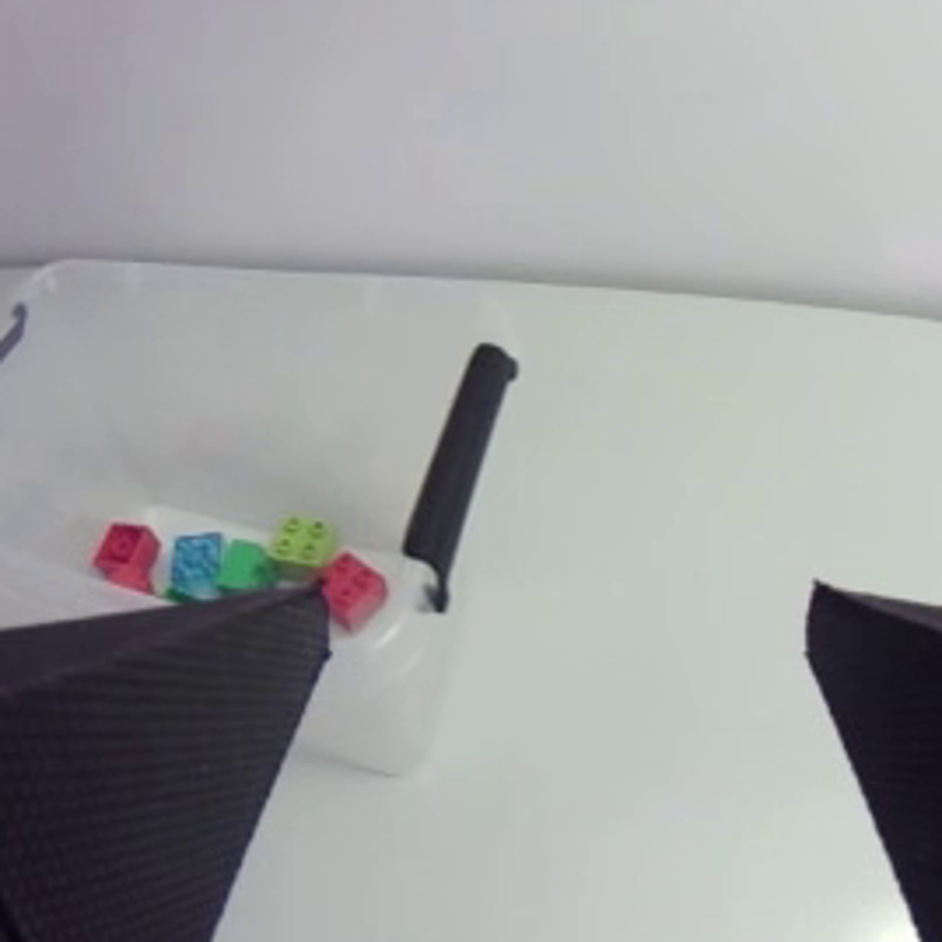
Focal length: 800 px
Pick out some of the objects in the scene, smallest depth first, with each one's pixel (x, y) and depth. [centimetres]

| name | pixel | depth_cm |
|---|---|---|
| green toy block | [243, 565] | 41.1 |
| red toy block | [351, 593] | 41.2 |
| red toy block | [127, 551] | 42.1 |
| blue toy block | [194, 565] | 42.1 |
| green toy block | [299, 548] | 43.4 |

